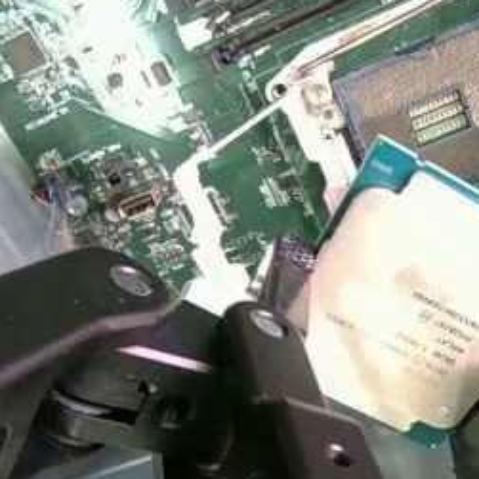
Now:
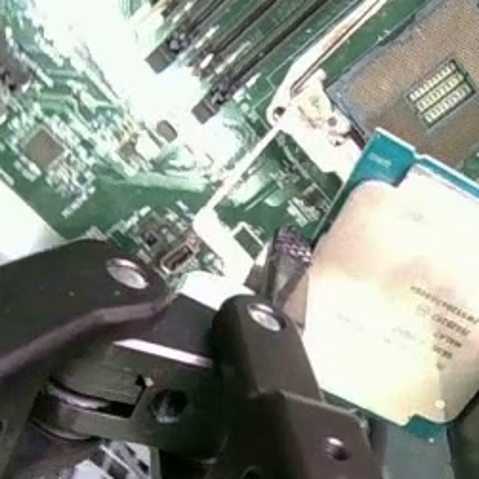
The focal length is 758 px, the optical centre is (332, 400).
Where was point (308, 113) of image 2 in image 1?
[308, 99]
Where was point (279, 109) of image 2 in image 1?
[279, 87]
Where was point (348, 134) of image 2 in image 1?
[340, 130]
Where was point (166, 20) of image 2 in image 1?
out of view
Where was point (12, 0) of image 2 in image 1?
out of view
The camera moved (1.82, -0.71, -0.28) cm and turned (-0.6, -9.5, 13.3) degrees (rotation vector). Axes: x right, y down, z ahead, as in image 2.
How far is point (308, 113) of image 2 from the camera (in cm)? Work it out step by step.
Match in image 1: (308, 99)
Lens distortion: small
Without the rotation = (308, 99) rotated by (0.6, 9.5, -13.3) degrees = (363, 89)
Shift in x = 363 - 308 = 55 px
Pixels from centre = 363 - 332 = 31 px
Depth = (focal length * move right - pixels from centre * move ahead) / shift = (758 * 1.82 - 31 * (-0.28)) / 55 = (1379.56 - (-8.68)) / 55 = 1388.24 / 55 = 25.2 cm
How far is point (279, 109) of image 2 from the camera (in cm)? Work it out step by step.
Match in image 1: (279, 87)
Lens distortion: small
Without the rotation = (279, 87) rotated by (0.6, 9.5, -13.3) degrees = (332, 86)
Shift in x = 332 - 279 = 53 px
Pixels from centre = 332 - 332 = 0 px
Depth = (focal length * move right - pixels from centre * move ahead) / shift = (758 * 1.82 - 0 * (-0.28)) / 53 = (1379.56 - 0) / 53 = 1379.56 / 53 = 26.0 cm
